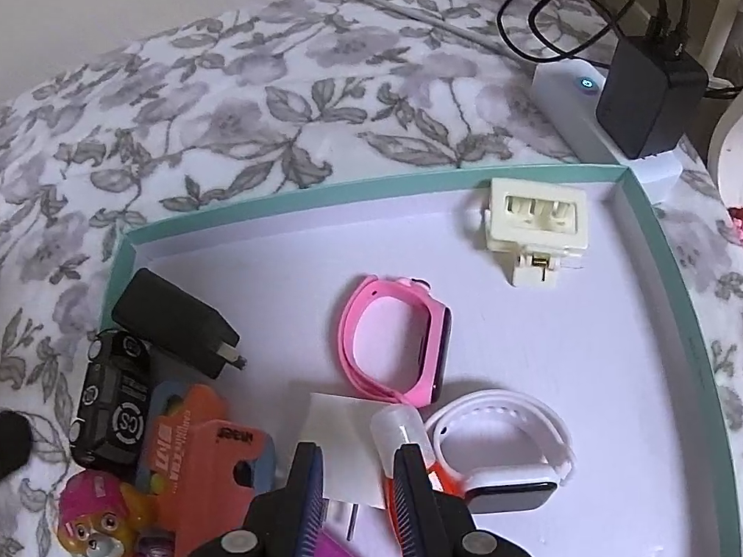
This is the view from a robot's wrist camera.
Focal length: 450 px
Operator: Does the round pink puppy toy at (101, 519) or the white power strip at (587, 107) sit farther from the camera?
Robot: The white power strip
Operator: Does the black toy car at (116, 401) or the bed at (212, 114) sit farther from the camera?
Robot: The bed
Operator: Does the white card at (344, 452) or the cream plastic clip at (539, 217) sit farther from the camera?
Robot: The cream plastic clip
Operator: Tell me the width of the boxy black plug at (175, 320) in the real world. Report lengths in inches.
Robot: About 1.1 inches
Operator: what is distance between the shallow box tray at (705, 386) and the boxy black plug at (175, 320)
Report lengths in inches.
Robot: About 9.7 inches
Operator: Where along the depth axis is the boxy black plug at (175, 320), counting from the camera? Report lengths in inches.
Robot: About 7.6 inches
